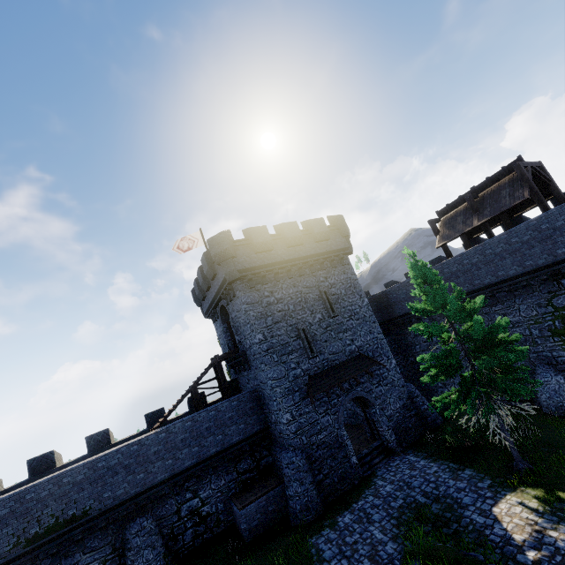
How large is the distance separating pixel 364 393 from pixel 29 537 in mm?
18844

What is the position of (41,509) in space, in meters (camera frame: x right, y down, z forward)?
(-11.67, 11.03, 13.70)

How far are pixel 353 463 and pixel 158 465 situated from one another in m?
11.3

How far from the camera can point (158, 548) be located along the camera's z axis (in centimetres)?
1451

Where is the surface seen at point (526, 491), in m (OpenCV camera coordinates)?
(9.55, 8.17, 11.05)

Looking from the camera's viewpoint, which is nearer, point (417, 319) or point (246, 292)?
point (246, 292)

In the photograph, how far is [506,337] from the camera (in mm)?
12844

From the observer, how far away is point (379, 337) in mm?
21312

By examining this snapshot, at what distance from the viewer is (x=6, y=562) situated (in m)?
12.7

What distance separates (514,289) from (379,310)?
1004cm

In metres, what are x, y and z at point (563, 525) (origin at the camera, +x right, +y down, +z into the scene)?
(9.04, 7.82, 9.08)

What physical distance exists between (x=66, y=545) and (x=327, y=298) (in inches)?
767

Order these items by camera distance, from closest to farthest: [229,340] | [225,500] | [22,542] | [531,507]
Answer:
1. [531,507]
2. [22,542]
3. [225,500]
4. [229,340]

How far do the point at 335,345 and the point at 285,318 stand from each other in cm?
403

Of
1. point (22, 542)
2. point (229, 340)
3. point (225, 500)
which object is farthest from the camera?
point (229, 340)

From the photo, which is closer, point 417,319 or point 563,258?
point 563,258

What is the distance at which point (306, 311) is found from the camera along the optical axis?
777 inches

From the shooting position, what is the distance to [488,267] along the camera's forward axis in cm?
1783

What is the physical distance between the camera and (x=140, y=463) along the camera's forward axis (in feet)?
51.7

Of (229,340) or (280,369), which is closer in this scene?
(280,369)

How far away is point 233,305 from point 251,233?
524 cm

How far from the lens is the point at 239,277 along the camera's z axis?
1823 cm

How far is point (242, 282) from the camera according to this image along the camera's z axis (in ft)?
61.1
